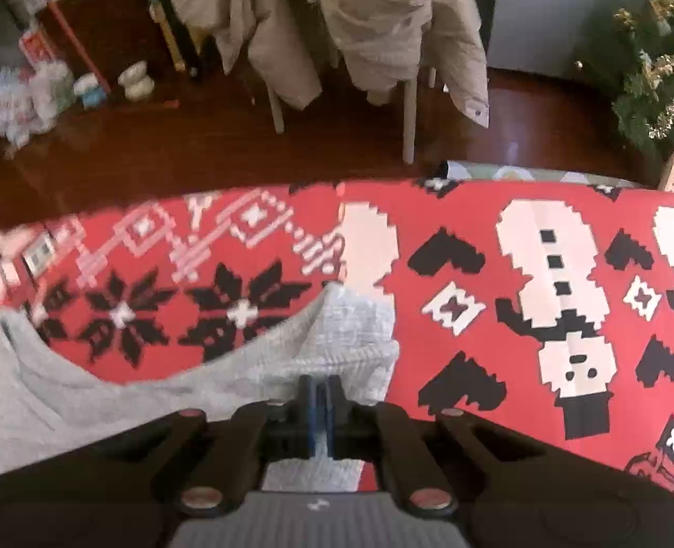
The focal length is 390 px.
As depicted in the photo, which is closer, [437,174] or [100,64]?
[437,174]

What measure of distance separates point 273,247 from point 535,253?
0.501 ft

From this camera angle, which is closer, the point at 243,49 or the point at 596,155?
the point at 243,49

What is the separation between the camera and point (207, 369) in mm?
183

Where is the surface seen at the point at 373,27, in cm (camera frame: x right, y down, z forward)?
(6.3, -39.3, 53.1)

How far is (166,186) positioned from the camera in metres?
0.969

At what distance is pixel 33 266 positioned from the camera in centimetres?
23.8

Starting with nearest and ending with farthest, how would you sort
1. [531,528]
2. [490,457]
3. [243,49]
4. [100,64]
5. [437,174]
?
1. [531,528]
2. [490,457]
3. [243,49]
4. [437,174]
5. [100,64]

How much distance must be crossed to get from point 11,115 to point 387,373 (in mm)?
1986

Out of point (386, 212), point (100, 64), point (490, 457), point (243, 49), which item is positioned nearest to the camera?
point (490, 457)

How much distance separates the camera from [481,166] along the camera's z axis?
0.855 meters

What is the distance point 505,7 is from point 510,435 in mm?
1185

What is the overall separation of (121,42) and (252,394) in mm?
1498

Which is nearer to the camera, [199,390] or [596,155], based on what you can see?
[199,390]

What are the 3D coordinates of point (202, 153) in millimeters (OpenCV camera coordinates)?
(-371, -338, 1008)

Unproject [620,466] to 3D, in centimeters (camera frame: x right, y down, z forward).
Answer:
(14.7, 9.6, 14.2)

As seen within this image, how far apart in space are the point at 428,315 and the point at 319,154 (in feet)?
2.697

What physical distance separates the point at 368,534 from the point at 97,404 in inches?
7.41

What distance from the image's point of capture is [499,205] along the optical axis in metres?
0.223

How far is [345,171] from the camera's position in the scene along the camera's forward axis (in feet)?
2.989

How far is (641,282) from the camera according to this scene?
18.8 centimetres

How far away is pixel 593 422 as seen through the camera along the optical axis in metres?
0.156

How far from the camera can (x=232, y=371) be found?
0.180 m
